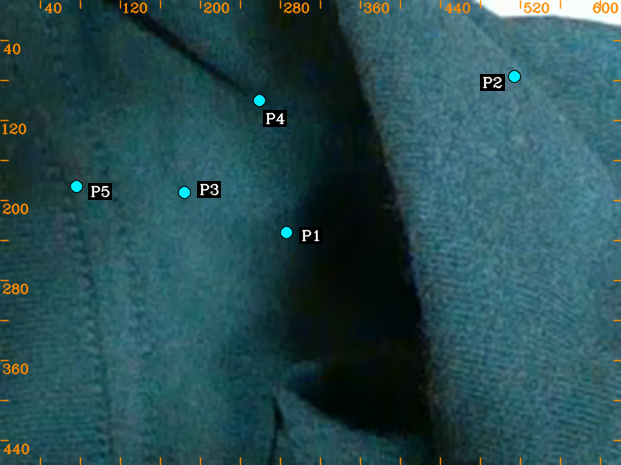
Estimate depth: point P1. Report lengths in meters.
0.148 metres
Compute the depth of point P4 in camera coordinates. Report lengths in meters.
0.142 metres
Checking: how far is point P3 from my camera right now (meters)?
0.146 metres
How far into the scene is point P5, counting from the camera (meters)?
0.141 metres
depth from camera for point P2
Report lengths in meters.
0.132 metres
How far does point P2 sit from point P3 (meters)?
0.056 metres
